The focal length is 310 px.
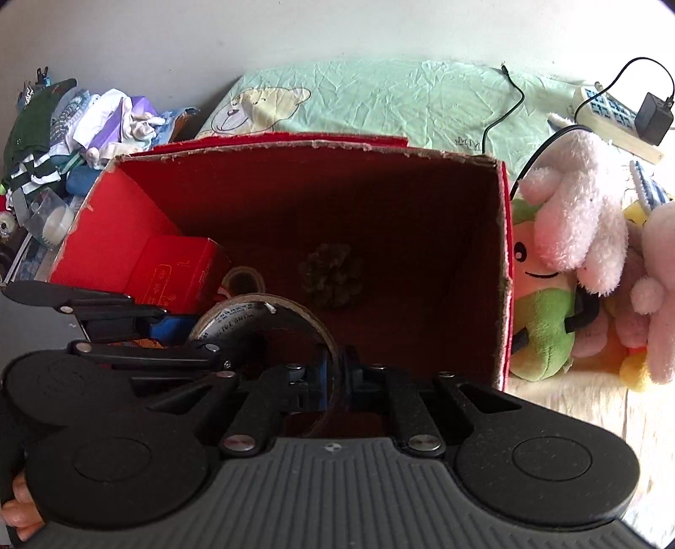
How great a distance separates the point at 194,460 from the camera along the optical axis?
47mm

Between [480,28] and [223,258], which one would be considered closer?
[223,258]

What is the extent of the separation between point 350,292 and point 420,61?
0.429 metres

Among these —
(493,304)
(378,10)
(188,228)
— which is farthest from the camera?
(378,10)

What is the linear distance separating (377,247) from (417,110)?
23.7cm

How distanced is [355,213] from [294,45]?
17.12 inches

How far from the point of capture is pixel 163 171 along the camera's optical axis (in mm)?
217

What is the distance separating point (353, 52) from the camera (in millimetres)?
442

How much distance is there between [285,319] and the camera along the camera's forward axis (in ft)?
0.514

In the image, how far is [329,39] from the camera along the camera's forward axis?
0.423 metres

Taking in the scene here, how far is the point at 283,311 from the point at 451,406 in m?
0.098

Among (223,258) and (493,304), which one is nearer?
(493,304)

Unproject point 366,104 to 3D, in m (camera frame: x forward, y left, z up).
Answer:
(0.380, -0.043, 0.230)

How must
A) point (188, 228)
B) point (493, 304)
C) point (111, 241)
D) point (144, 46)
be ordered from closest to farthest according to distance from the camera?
point (493, 304) → point (111, 241) → point (188, 228) → point (144, 46)

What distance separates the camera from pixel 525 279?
0.581 ft

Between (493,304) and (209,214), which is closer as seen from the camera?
(493,304)

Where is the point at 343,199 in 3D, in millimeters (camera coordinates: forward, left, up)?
(204, -6, 49)

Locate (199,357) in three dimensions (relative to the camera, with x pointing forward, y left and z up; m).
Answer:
(0.127, 0.060, -0.037)

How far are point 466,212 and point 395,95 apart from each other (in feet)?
0.964

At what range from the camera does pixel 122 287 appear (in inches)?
9.81

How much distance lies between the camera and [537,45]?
1.065 feet

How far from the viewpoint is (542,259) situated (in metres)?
0.159

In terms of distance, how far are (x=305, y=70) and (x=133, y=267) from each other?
1.375 feet
